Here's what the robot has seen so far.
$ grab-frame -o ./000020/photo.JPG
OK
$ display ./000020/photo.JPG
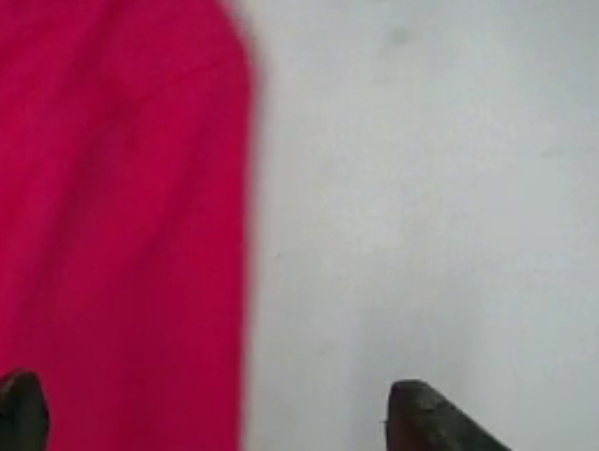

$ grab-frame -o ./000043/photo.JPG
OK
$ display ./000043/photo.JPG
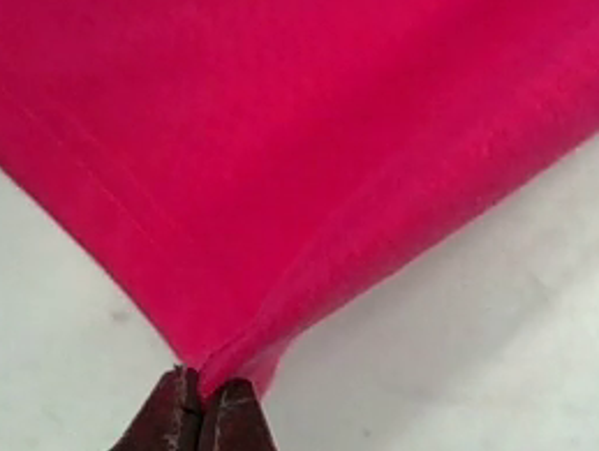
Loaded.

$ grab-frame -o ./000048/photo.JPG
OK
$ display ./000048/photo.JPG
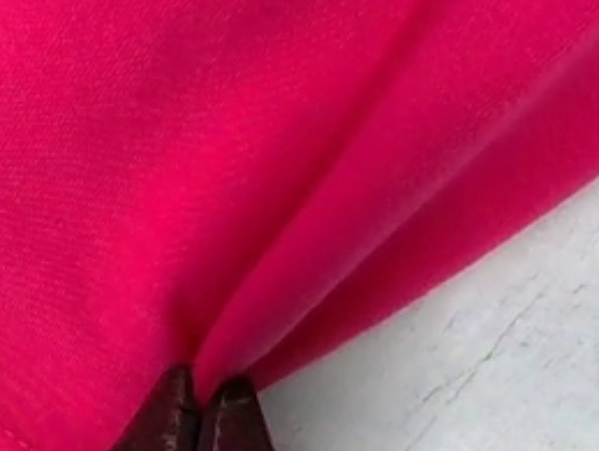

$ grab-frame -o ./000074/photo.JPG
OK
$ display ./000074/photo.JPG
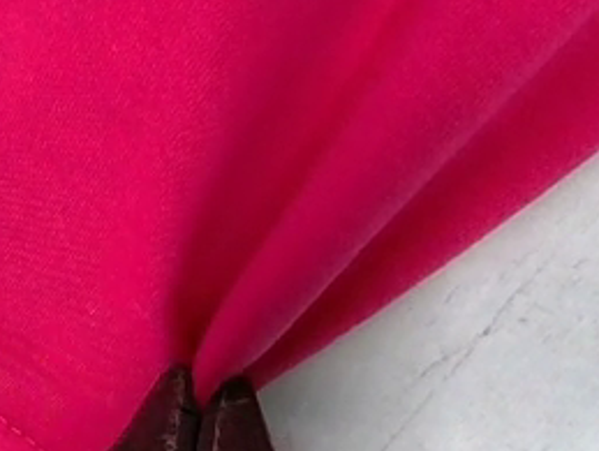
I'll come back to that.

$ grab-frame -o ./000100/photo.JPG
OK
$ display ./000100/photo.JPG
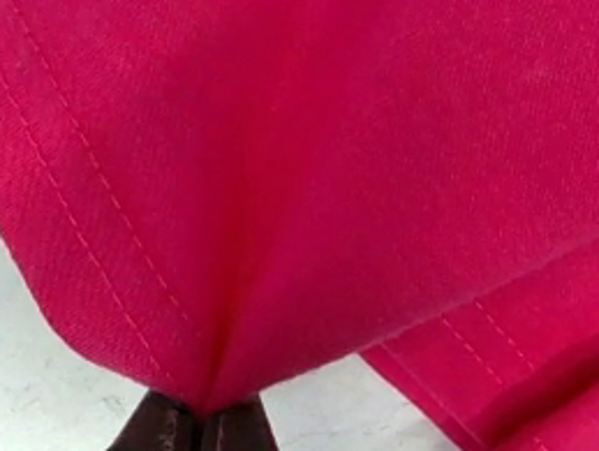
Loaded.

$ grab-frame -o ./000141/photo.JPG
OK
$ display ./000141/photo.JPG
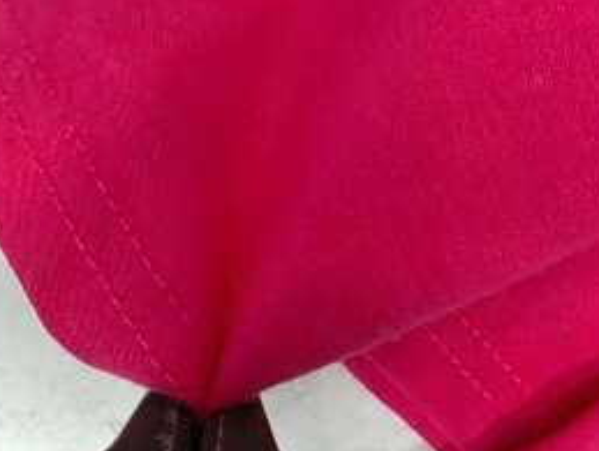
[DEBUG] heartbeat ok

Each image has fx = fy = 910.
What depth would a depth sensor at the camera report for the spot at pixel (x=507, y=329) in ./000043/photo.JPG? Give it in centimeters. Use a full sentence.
Relative to the camera, the spot at pixel (x=507, y=329) in ./000043/photo.JPG sits at a depth of 21.9 cm.
